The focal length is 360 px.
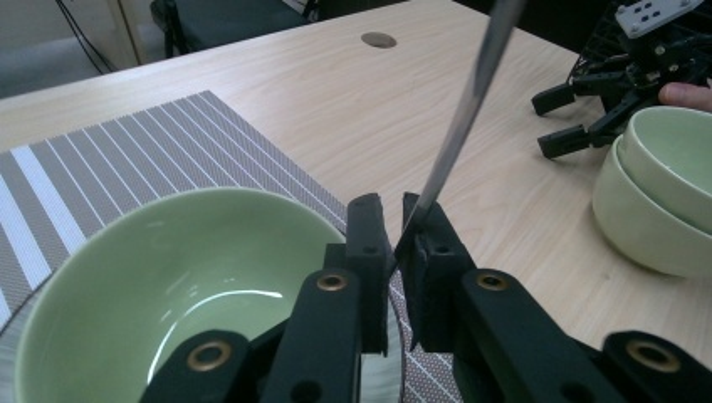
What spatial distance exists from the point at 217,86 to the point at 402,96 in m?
0.196

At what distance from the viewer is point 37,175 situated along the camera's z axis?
26.3 centimetres

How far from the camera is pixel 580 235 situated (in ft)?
0.949

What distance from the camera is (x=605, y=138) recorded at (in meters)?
0.319

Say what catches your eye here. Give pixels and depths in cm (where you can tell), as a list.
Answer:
- thin metal utensil handle [464,108]
- small green bowl [177,269]: 18.1 cm

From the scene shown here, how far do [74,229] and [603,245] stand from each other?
38.4 cm

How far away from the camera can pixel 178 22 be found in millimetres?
861

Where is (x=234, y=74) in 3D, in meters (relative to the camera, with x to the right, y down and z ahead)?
(-0.130, -0.136, 0.390)

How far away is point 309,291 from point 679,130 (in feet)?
1.136

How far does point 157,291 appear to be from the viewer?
0.175m

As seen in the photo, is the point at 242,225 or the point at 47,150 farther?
the point at 47,150

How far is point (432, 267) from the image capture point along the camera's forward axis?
0.076 metres

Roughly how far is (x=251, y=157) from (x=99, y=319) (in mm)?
179

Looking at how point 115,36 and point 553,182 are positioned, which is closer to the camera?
point 553,182

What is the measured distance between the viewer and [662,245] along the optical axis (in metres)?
0.239

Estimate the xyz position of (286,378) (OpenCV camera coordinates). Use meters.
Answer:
(-0.009, 0.024, 0.049)

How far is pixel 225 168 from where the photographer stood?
0.291m

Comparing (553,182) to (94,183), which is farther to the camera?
(553,182)
